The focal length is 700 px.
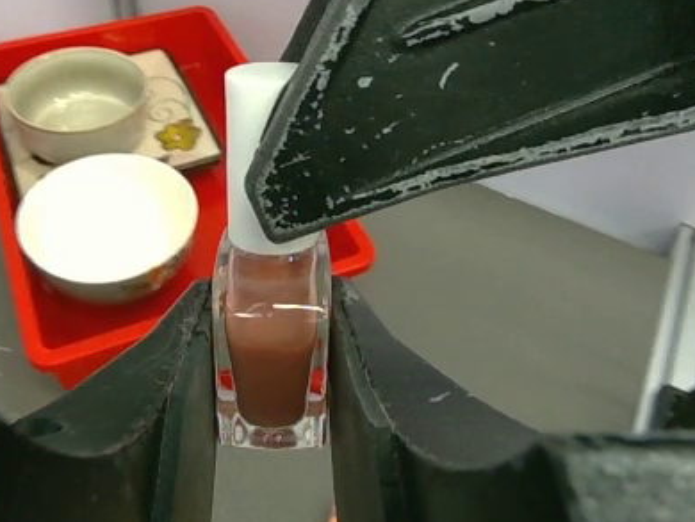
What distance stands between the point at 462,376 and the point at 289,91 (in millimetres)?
550

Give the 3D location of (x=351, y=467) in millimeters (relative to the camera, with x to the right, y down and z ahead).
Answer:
(0, 27, 94)

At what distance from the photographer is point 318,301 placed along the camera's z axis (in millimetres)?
119

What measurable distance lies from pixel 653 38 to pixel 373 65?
4.1cm

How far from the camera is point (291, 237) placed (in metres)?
0.115

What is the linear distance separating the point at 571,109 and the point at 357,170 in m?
0.033

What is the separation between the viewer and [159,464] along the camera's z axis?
0.246 feet

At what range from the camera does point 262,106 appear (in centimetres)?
10.7

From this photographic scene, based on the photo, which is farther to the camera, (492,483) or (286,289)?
(286,289)

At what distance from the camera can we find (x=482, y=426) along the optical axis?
0.255 ft

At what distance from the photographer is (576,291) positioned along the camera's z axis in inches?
27.72

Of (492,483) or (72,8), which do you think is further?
(72,8)

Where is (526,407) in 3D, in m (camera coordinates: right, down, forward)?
(0.149, 0.122, 0.617)

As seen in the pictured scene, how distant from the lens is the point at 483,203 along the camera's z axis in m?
0.767

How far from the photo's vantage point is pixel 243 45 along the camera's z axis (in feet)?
2.837

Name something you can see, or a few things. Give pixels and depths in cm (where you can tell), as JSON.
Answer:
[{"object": "tile", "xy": [175, 120], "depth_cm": 74.6}, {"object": "nail-polish bottle", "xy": [271, 357], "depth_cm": 12.0}, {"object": "red tray", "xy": [65, 334]}]

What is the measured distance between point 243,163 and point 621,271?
68.0 centimetres

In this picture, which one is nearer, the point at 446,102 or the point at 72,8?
the point at 446,102
